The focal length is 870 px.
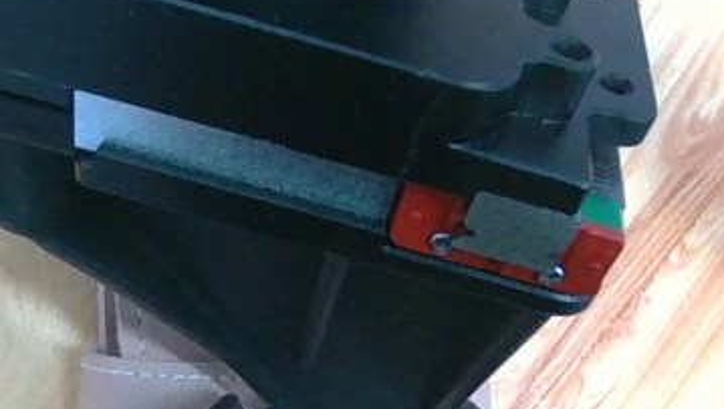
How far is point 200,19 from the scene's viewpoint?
0.219ft

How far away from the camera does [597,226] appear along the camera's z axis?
0.250 feet

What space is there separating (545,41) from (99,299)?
109 millimetres

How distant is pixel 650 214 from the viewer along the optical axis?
213 millimetres

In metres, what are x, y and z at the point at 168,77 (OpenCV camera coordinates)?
(-0.015, -0.010, 0.071)

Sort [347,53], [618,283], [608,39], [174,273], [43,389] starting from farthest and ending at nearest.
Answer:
[618,283], [43,389], [174,273], [608,39], [347,53]

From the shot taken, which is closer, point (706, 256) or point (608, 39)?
point (608, 39)

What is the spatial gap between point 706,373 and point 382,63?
18.1 cm

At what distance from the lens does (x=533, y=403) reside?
0.645ft

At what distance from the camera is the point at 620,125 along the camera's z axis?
0.081m

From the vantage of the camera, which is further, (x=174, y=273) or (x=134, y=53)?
(x=174, y=273)

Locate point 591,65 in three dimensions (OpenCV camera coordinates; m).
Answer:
(0.019, -0.011, 0.074)

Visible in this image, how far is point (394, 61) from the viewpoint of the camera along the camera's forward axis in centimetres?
6.7

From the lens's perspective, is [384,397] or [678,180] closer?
[384,397]

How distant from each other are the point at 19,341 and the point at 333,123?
10.9 cm

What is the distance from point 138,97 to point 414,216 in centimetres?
2.5

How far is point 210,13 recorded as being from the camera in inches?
2.61

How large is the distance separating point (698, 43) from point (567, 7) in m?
0.145

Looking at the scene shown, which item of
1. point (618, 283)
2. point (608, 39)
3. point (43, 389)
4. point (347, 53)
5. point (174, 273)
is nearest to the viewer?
point (347, 53)

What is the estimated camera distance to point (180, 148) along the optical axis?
7.7 centimetres

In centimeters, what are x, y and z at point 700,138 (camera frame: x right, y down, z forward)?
(8.4, -1.6, 22.0)

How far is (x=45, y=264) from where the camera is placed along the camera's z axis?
0.522 ft

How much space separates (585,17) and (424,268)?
0.105 ft
